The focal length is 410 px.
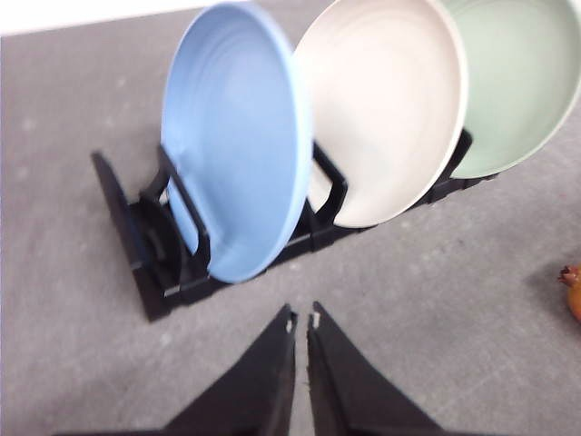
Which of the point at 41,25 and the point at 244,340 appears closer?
the point at 244,340

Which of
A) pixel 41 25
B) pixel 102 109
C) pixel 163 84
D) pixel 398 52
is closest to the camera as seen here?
pixel 398 52

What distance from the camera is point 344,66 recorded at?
0.400 metres

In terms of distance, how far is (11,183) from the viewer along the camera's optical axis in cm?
40.3

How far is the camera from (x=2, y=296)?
1.087ft

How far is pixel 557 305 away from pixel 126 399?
0.375 meters

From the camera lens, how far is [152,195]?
14.82 inches

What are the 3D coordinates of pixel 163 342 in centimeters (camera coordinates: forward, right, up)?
(32.4, -10.8, -9.8)

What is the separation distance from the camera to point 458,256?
408mm

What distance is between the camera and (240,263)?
0.320 meters

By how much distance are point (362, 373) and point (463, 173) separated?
38.6cm

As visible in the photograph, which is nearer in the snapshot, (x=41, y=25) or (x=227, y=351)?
(x=227, y=351)

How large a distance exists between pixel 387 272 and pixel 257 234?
0.457 feet

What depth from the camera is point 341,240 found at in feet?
1.334

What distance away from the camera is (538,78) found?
39.7cm

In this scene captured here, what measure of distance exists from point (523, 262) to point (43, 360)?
1.403 ft

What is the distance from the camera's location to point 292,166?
26.1 centimetres

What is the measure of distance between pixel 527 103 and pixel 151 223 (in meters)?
0.376

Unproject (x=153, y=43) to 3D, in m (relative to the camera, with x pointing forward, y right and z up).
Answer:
(0.587, -0.210, 0.247)

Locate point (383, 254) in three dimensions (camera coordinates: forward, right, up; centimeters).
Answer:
(40.1, 7.9, -3.6)

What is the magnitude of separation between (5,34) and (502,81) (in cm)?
63.0

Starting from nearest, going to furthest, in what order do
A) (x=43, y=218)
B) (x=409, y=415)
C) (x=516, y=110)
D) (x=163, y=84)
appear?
(x=409, y=415), (x=43, y=218), (x=516, y=110), (x=163, y=84)

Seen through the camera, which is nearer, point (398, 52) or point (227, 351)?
point (227, 351)
